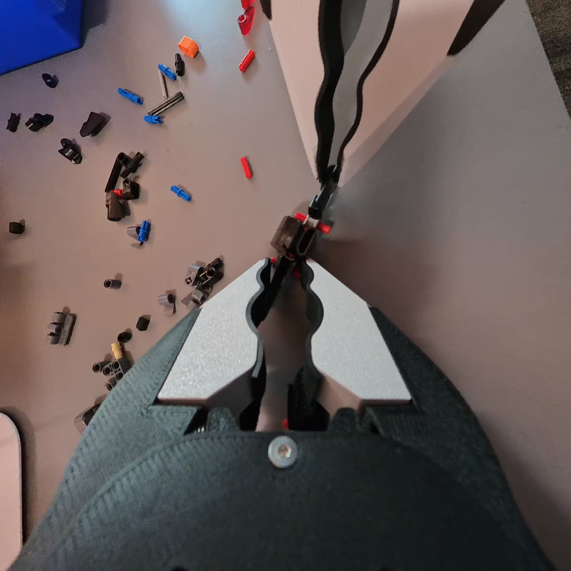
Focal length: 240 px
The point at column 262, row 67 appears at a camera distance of 0.18 meters.
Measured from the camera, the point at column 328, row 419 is 0.14 meters away.
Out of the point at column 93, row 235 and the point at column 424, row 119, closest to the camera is the point at column 424, row 119.
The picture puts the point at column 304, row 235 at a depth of 0.13 meters.
